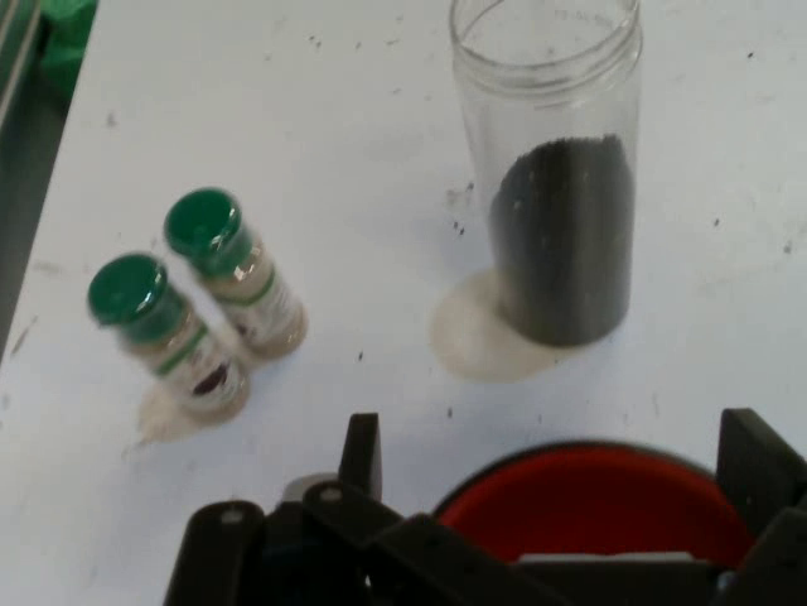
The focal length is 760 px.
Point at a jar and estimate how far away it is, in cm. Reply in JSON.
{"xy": [545, 68], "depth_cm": 24.1}
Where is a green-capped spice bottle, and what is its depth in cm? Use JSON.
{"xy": [208, 232], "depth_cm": 34.7}
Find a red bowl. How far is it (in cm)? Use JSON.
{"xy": [607, 499], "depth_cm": 30.5}
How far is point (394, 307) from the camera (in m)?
0.43
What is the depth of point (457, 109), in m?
0.50
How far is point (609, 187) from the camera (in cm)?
29.2
